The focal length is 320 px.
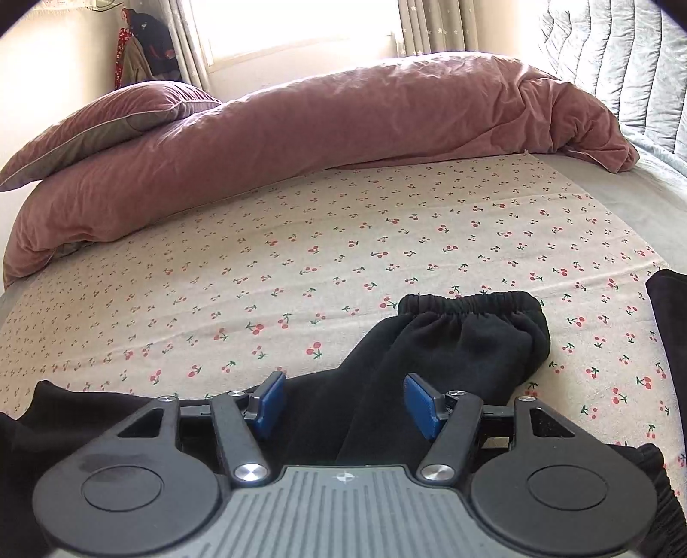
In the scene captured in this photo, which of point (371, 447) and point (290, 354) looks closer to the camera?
point (371, 447)

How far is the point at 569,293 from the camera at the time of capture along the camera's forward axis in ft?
0.812

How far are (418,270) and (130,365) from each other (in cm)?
30.6

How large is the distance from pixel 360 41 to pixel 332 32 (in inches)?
8.27

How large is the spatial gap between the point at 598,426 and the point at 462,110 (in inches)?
21.90

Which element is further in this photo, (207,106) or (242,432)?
(207,106)

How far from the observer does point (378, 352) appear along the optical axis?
18.9cm

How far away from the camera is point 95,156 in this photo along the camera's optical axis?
48.5cm

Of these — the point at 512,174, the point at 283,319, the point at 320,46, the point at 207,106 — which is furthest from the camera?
the point at 320,46

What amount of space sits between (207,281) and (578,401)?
38.2cm

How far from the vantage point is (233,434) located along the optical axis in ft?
0.227

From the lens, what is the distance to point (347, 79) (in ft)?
1.578

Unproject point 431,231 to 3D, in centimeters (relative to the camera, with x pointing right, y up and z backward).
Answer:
(9.7, 8.2, -35.4)

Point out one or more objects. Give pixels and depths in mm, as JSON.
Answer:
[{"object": "bed", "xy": [343, 240], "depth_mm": 365}, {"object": "black pants", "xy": [451, 344], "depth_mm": 187}, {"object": "stretchy cuff", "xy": [467, 299], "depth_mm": 207}]

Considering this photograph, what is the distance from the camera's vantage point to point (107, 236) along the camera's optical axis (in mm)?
500

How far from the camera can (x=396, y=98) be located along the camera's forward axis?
0.473 meters

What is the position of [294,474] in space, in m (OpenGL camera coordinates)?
(-0.010, -0.033, -0.055)

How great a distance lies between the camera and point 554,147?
52.9 cm
